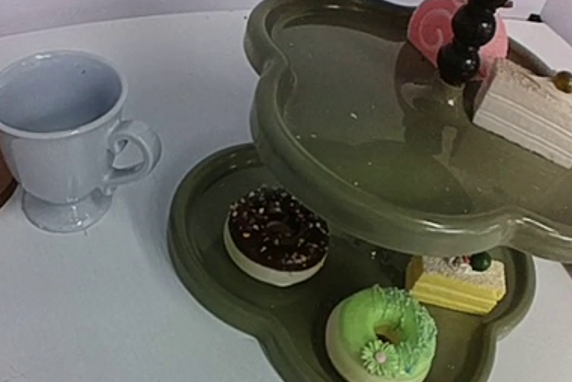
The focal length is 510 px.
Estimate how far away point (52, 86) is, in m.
0.303
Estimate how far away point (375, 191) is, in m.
0.208
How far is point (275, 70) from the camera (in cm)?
24.1
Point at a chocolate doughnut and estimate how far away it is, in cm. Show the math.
Location: (275, 239)
Opposite edges: (232, 205), (316, 271)
Size in pixels = sqrt((316 - 232)^2 + (271 - 205)^2) = 107 px
Actual size: about 6.9 cm
Distance = focal length * actual size / size in pixels = 510 * 6.9 / 107 = 32.9 cm
